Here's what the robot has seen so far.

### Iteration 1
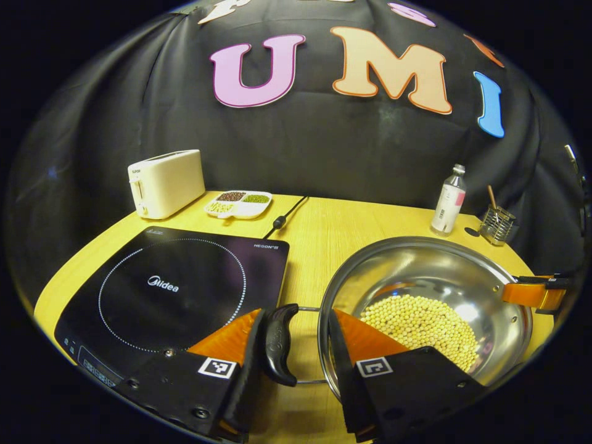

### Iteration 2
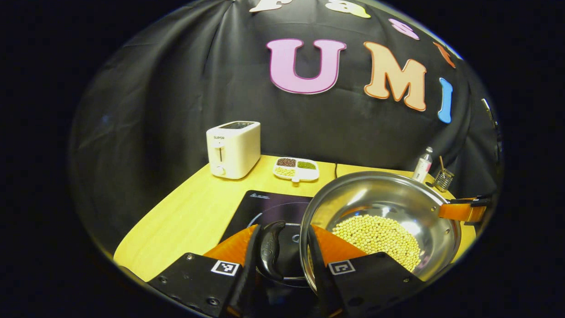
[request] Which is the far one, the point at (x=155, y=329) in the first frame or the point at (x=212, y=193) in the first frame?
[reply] Of the point at (x=155, y=329) in the first frame and the point at (x=212, y=193) in the first frame, the one farther from the camera is the point at (x=212, y=193) in the first frame.
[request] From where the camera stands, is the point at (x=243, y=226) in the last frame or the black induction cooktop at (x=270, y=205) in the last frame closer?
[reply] Comparing how far the point at (x=243, y=226) in the last frame and the black induction cooktop at (x=270, y=205) in the last frame are from the camera, the nearer is the point at (x=243, y=226) in the last frame.
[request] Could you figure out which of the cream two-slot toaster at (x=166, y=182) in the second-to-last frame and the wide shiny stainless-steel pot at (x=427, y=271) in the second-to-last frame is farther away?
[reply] Between the cream two-slot toaster at (x=166, y=182) in the second-to-last frame and the wide shiny stainless-steel pot at (x=427, y=271) in the second-to-last frame, the one lying at greater depth is the cream two-slot toaster.
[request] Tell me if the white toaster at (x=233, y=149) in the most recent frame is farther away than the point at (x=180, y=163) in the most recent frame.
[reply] No.
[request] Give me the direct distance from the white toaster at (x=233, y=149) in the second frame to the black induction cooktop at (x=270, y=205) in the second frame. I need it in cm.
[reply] The direct distance between the white toaster at (x=233, y=149) in the second frame and the black induction cooktop at (x=270, y=205) in the second frame works out to 21.0 cm.
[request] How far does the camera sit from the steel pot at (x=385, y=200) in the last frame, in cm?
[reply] The distance from the camera to the steel pot at (x=385, y=200) in the last frame is 21.0 cm.
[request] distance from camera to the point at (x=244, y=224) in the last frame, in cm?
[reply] The distance from the camera to the point at (x=244, y=224) in the last frame is 21.7 cm.
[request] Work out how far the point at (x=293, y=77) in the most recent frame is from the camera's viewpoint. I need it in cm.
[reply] The z-distance from the camera to the point at (x=293, y=77) in the most recent frame is 49.9 cm.
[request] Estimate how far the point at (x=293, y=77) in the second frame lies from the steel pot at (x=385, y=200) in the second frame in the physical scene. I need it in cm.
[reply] Taking depth into account, the steel pot at (x=385, y=200) in the second frame and the point at (x=293, y=77) in the second frame are 55.7 cm apart.
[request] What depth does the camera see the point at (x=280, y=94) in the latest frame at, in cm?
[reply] The point at (x=280, y=94) in the latest frame appears at a camera distance of 54.2 cm.
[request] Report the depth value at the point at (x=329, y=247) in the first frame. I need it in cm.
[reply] The camera depth at the point at (x=329, y=247) in the first frame is 34.5 cm.
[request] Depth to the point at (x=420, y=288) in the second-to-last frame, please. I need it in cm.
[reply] The distance from the camera to the point at (x=420, y=288) in the second-to-last frame is 21.4 cm.
